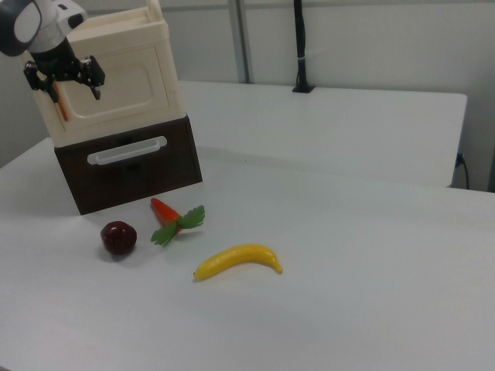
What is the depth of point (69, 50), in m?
0.920
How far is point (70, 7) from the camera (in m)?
0.888
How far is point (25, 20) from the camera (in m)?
0.751
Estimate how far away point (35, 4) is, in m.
0.770
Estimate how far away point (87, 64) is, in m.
0.941
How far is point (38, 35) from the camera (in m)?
0.837
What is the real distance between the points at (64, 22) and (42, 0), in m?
0.063
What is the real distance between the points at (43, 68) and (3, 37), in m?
0.186
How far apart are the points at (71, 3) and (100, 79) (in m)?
0.155
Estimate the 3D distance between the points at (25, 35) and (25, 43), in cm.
1.3
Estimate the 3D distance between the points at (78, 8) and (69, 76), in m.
0.138
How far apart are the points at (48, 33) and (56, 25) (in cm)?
2.2
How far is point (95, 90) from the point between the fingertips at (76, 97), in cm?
5.6
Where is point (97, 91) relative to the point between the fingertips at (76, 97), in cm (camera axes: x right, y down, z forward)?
5.2, -0.9, -2.3
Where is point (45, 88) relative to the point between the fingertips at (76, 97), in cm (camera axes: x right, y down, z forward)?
-5.0, -1.1, -4.5
